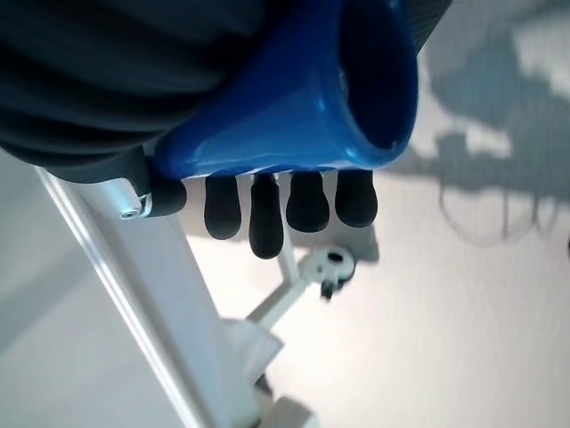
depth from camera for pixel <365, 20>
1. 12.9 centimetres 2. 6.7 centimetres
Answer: 2. 6.7 centimetres
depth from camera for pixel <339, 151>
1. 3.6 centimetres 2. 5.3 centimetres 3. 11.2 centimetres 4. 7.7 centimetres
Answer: 2. 5.3 centimetres
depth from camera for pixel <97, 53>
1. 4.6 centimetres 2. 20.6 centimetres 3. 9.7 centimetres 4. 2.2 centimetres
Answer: 1. 4.6 centimetres
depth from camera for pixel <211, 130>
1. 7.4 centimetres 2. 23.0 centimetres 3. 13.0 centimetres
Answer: 1. 7.4 centimetres
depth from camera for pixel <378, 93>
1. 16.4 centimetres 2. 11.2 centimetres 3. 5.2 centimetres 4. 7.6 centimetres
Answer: 4. 7.6 centimetres
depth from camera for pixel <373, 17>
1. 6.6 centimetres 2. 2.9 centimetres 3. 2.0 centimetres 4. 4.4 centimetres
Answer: 1. 6.6 centimetres
